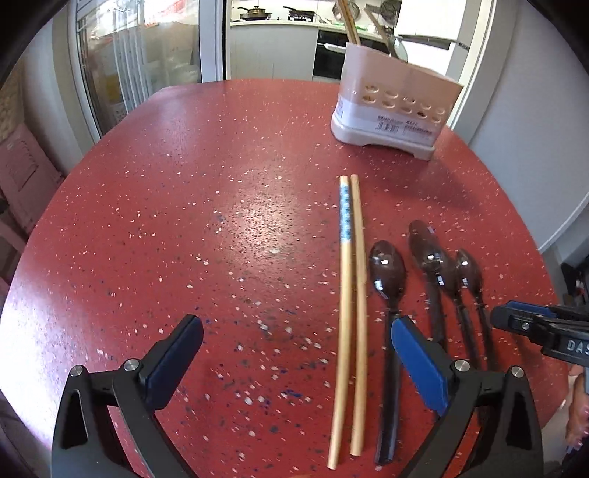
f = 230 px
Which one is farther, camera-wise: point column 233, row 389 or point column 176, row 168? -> point column 176, row 168
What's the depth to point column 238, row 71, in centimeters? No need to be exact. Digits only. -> 151
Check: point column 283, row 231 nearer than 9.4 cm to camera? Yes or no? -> No
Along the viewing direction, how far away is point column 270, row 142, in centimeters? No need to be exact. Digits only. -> 25
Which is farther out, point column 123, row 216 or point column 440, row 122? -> point column 440, row 122
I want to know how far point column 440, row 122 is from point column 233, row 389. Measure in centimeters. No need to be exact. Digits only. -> 36
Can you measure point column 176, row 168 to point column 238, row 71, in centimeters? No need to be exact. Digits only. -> 203
